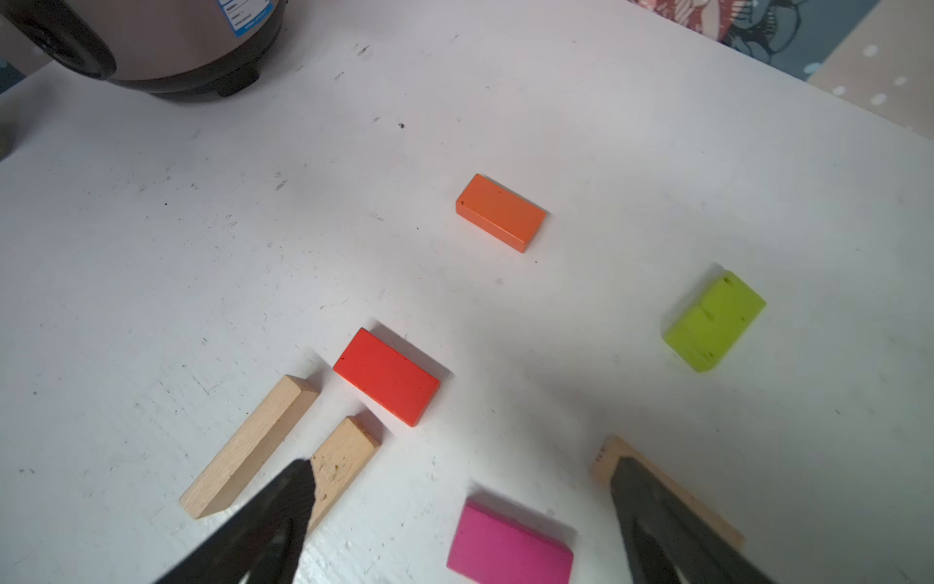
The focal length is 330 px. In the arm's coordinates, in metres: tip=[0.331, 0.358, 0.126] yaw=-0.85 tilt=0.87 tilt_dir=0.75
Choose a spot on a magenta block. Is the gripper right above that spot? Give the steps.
Magenta block: at (510, 547)
Where the gripper would land: (471, 457)
Gap right in the image ≈ 0.020 m
Gap up in the image ≈ -0.039 m
Image right, in the arm's axes = (cos(yaw), sin(yaw)) = (cos(-0.85), sin(-0.85)) = (0.660, -0.751)
Image up, in the arm's axes = (-sin(yaw), cos(yaw)) = (0.751, 0.660)
Move = gap right × image right + gap up × image up = 0.020 × (0.660, -0.751) + (-0.039) × (0.751, 0.660) = (-0.016, -0.041) m
New position = tip + move = (0.331, 0.358) + (-0.016, -0.041) = (0.315, 0.317) m
Distance to move = √((-0.016)² + (-0.041)²) = 0.044 m
Lined up (within 0.02 m)? 0.044 ≥ 0.02, so no
